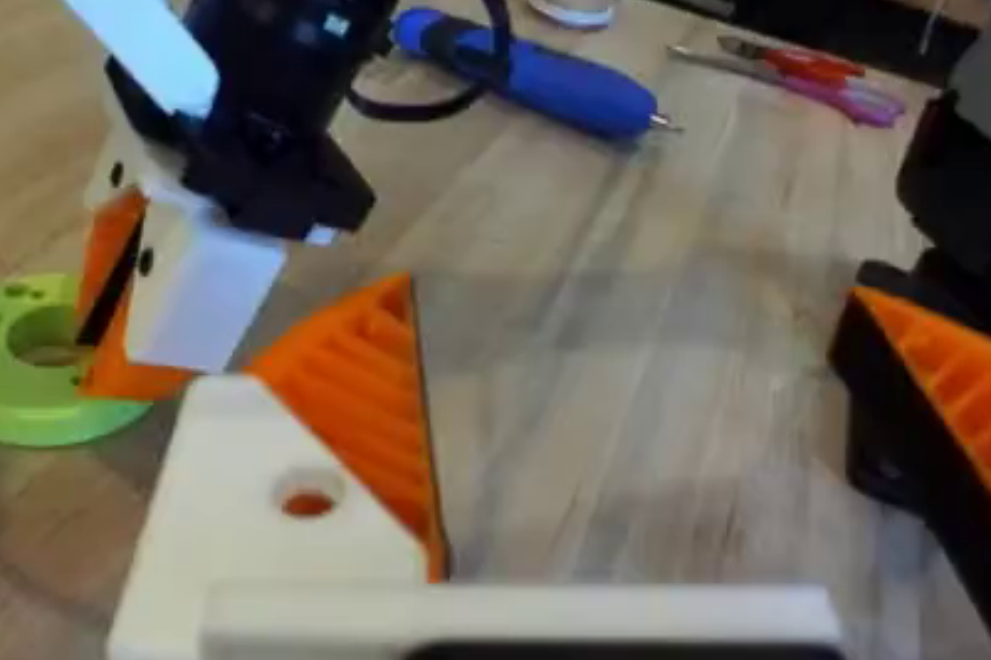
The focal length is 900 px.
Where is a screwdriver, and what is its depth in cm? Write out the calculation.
Location: (564, 85)
Endpoints: (527, 104), (545, 48)
Size in pixels = √((545 − 527)² + (104 − 48)²) = 59 px
Actual size ≈ 4.1 cm
Depth = focal length × actual size ÷ size in pixels = 900 × 4.1 ÷ 59 = 62.5 cm
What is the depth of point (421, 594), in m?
0.095
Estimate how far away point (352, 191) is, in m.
0.277
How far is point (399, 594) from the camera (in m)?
0.096
